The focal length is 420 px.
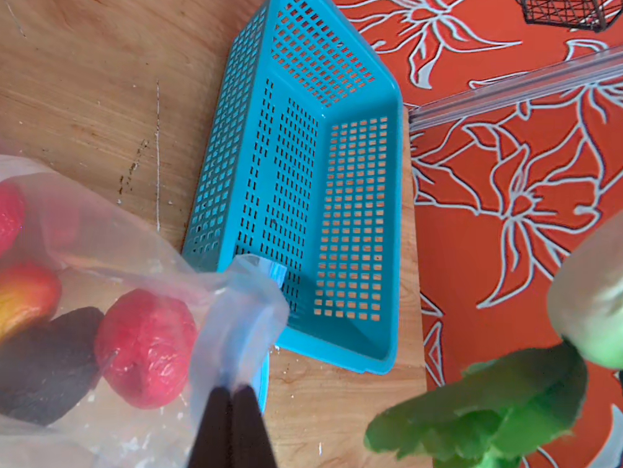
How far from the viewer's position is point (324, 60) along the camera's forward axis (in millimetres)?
528

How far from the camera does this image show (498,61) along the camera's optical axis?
30.43 inches

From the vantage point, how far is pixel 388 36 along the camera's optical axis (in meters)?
0.69

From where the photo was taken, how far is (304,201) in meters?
0.56

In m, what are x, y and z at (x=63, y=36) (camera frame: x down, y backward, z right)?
(-0.159, -0.311, -0.214)

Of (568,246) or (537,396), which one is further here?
(568,246)

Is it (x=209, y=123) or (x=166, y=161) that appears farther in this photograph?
(x=209, y=123)

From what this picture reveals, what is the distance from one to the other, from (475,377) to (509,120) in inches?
29.42

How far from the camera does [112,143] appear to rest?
34.5cm

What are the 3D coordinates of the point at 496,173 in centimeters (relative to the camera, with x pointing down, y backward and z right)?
(-11.1, -84.6, 33.1)

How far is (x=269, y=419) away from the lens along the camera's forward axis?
1.574ft

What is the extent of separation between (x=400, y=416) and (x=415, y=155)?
0.79m

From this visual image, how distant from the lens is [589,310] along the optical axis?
19.9 cm

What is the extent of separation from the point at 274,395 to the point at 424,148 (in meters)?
0.62

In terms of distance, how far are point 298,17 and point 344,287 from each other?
0.999ft

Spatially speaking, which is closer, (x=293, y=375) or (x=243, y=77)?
(x=243, y=77)

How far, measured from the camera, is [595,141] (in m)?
0.77
